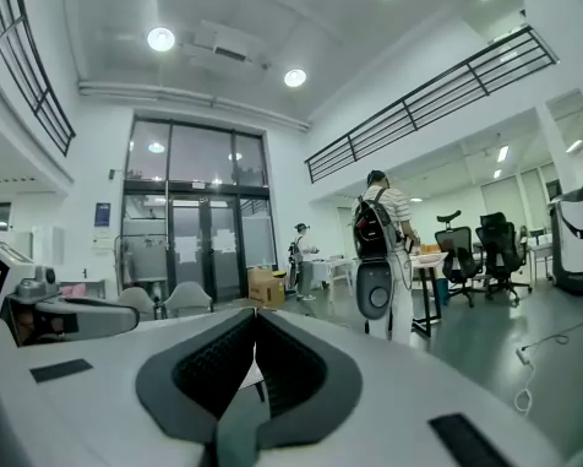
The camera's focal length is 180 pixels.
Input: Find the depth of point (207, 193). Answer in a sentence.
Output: It's about 12.9 feet away.
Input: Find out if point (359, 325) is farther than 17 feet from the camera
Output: no
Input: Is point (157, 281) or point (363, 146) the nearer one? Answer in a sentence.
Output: That's point (157, 281).
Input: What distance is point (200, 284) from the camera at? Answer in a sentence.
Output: The camera is 11.9 feet from point (200, 284).
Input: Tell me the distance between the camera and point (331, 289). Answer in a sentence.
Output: Point (331, 289) sits about 11.8 feet away.
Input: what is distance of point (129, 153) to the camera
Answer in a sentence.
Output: I'd say 9.3 feet.
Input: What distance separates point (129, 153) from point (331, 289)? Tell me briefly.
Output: About 17.0 feet apart.
